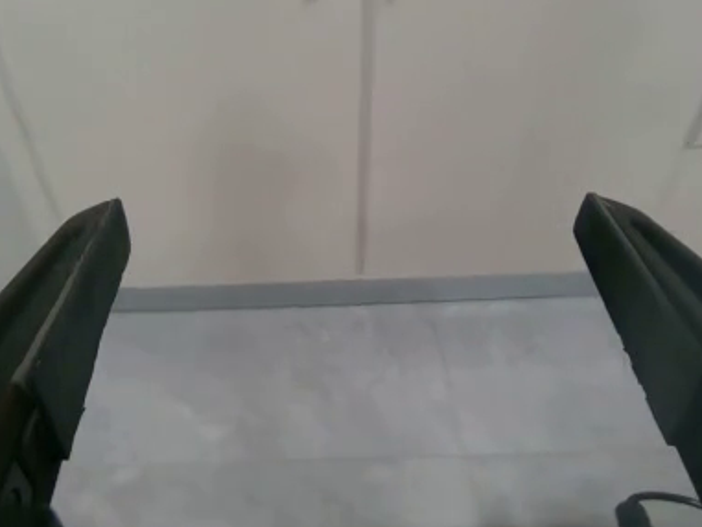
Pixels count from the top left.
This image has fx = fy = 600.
- If I'm looking through this camera, how far away is the double cabinet doors at (x=365, y=56)?
[A] 0.68 meters [B] 1.06 meters [C] 0.43 meters
- A
- What's the distance from my viewpoint to the surface at (x=264, y=505)?
[A] 0.17 meters [B] 0.77 meters [C] 0.37 meters [D] 0.08 meters
- B
- Say how far the double cabinet doors at (x=365, y=56) is from the surface at (x=494, y=205).
[A] 0.55 meters [B] 0.29 meters
- B
- Work out how far the surface at (x=341, y=509) is from the camera's viewpoint.
[A] 1.45 meters [B] 0.77 meters [C] 2.72 meters
- B
